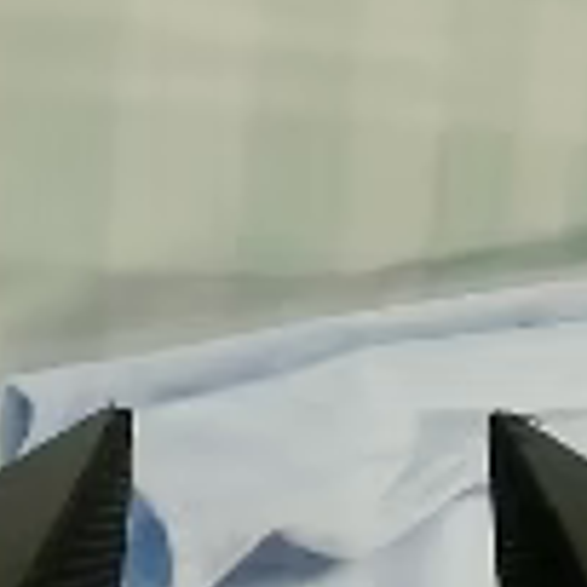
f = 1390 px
Prompt: From this vantage point, how far off is the surface at (376, 164) (mm)? Number only.
Response: 340

Prompt: Please compare the surface at (411, 549) and the surface at (250, 89) and say which is nearer to the camera.
Response: surface at (250, 89)

Prompt: How far does the surface at (342, 227) lie from the point of view of this shot (mm)? Number only.
Response: 334

Prompt: What's the range from the camera to the surface at (238, 307) (mm)? Number only.
Response: 311

Prompt: What distance is the surface at (417, 83) from the camera at (mm)? Number only.
Response: 346

Prompt: Estimate the camera's range to the surface at (382, 117). (Unit: mm) Number only.
Response: 338

Prompt: In the actual world, the surface at (417, 83) is how far from the surface at (238, 307) (mm)? Number only.
Response: 79

